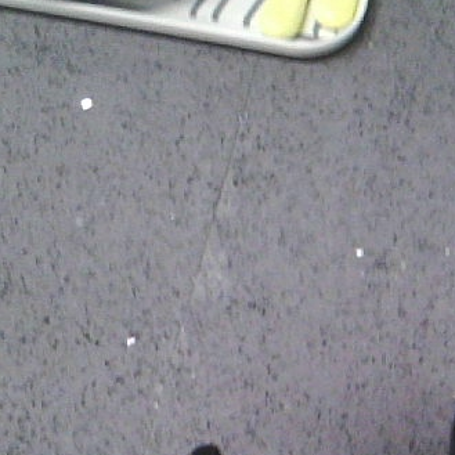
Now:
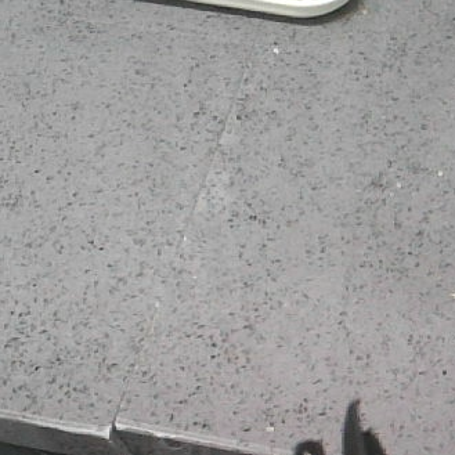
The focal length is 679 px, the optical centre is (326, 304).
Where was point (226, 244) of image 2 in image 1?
[224, 336]
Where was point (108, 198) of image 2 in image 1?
[101, 283]
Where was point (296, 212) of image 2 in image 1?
[297, 298]
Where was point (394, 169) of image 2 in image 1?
[399, 246]
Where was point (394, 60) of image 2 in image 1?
[402, 107]
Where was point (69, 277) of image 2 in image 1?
[66, 376]
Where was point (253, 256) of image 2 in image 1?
[253, 351]
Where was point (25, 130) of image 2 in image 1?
[9, 201]
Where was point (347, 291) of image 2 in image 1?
[349, 390]
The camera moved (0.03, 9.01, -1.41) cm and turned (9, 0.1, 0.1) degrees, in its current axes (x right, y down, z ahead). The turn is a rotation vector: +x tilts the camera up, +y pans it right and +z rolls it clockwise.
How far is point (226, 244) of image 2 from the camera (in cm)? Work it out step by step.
Same point in image 1: (224, 336)
Lens distortion: small
With the camera's turn undone = (224, 336) rotated by (-9, -0.1, -0.1) degrees = (221, 445)
Parallax in y = 445 - 244 = 201 px
Pixels from centre = 445 - 304 = 141 px
Depth = (focal length × move down - pixels from centre × move ahead) / parallax = (679 × 9.01 - 141 × (-1.41)) / 201 = (6117.79 - (-198.81)) / 201 = 6316.6 / 201 = 31.4 cm
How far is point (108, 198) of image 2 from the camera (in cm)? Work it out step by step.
Same point in image 1: (101, 283)
Lens distortion: small
With the camera's turn undone = (101, 283) rotated by (-9, -0.1, -0.1) degrees = (98, 391)
Parallax in y = 391 - 198 = 193 px
Pixels from centre = 391 - 304 = 87 px
Depth = (focal length × move down - pixels from centre × move ahead) / parallax = (679 × 9.01 - 87 × (-1.41)) / 193 = (6117.79 - (-122.67)) / 193 = 6240.46 / 193 = 32.3 cm
